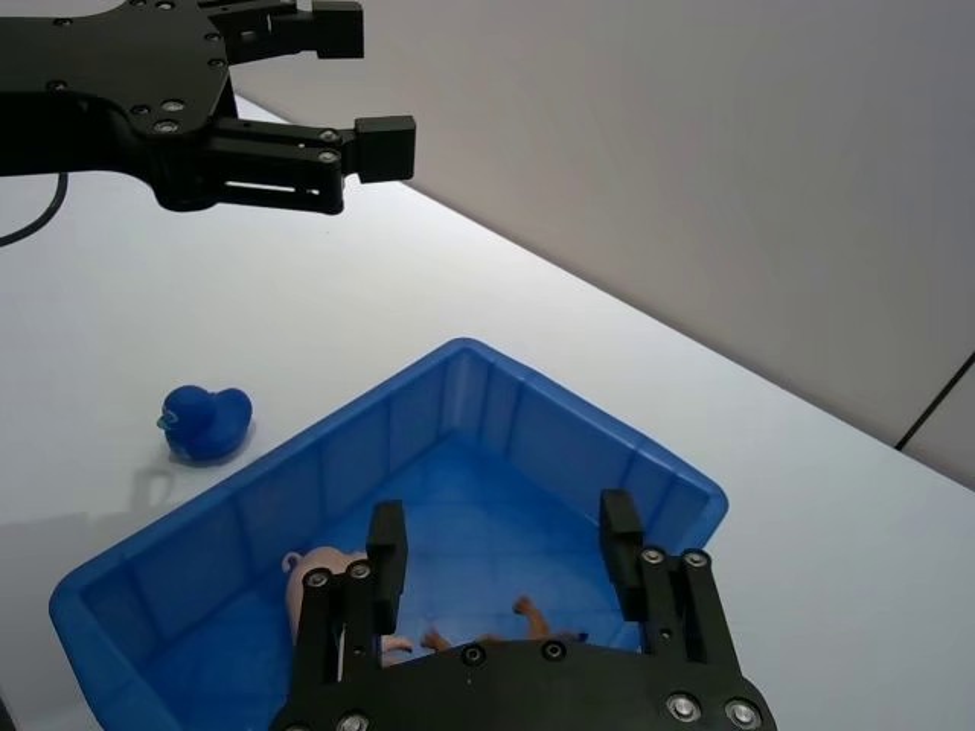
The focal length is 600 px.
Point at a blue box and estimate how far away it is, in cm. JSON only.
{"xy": [498, 460], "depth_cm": 38.6}
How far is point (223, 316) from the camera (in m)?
0.475
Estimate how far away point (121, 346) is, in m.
0.434
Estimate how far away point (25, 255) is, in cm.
49.6
